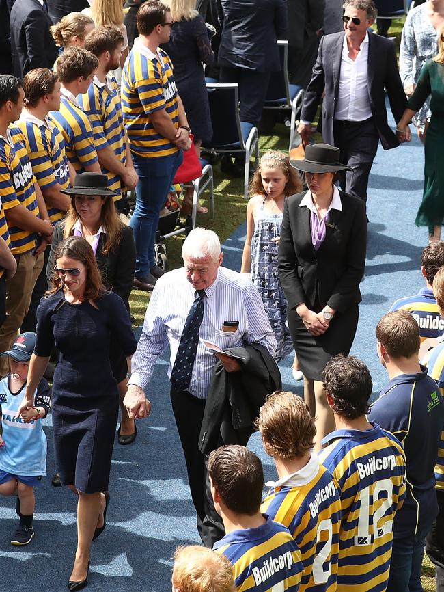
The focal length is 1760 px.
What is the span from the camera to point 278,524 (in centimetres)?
637

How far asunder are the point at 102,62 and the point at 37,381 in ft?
14.1

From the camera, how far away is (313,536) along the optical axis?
6789 millimetres

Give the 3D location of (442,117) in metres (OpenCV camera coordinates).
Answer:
(1.89, -1.54, 15.17)

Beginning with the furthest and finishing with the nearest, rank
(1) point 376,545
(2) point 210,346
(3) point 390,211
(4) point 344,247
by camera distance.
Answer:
1. (3) point 390,211
2. (4) point 344,247
3. (2) point 210,346
4. (1) point 376,545

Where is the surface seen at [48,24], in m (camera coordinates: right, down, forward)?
(-1.59, -2.49, 16.17)

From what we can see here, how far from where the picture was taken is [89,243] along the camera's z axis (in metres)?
10.0

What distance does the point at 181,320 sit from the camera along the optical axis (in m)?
9.20

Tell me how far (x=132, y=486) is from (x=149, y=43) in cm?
457

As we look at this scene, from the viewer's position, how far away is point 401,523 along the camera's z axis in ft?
26.1

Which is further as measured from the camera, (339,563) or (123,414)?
(123,414)

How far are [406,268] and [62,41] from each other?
4.31 metres

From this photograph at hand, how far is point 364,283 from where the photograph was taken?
16312 mm

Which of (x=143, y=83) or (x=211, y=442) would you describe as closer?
(x=211, y=442)

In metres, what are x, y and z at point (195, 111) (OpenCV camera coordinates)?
(-0.25, -1.79, 17.09)

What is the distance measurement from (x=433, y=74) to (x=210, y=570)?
32.7 ft

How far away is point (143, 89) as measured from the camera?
14.3m

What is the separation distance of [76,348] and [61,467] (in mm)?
708

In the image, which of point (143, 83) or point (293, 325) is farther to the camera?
point (143, 83)

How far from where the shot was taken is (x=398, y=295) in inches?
622

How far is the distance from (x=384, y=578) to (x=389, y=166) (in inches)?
559

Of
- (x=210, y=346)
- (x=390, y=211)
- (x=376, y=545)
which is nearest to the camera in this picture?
(x=376, y=545)

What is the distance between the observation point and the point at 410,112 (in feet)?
50.8
